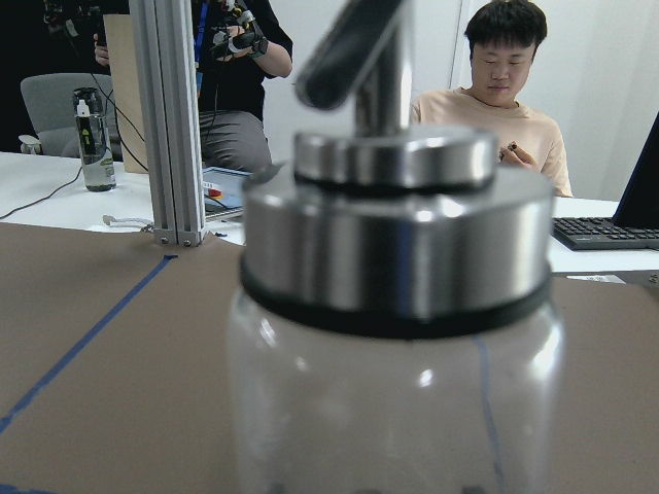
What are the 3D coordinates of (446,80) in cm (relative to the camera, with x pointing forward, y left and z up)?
(230.3, -55.9, 79.7)

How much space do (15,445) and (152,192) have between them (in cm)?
34.9

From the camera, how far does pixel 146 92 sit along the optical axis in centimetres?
56.8

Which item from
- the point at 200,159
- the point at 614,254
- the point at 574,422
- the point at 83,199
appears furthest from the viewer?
the point at 83,199

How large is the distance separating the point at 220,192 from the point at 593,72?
198.8cm

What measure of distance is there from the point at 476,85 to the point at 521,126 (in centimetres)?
18.0

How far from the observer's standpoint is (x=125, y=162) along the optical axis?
4.230 ft

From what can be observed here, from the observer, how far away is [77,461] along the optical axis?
335mm

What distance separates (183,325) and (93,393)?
0.113m

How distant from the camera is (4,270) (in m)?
0.577

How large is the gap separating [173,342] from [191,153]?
0.249 metres

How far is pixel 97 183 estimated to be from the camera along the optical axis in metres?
1.152

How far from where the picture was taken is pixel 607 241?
956 millimetres

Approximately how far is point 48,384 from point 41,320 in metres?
0.108

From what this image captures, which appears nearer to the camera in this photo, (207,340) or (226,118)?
(207,340)

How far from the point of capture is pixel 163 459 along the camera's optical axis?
13.37 inches

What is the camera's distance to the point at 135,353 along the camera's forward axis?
0.445 meters

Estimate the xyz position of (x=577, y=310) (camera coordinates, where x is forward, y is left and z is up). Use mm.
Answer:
(552, -286, -75)

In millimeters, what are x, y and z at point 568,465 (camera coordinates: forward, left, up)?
(350, -176, -163)

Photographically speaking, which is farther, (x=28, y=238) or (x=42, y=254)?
(x=28, y=238)

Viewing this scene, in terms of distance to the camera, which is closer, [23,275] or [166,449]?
[166,449]

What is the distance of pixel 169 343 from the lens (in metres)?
0.462

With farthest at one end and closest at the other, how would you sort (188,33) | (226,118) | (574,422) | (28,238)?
(226,118) > (28,238) > (188,33) > (574,422)
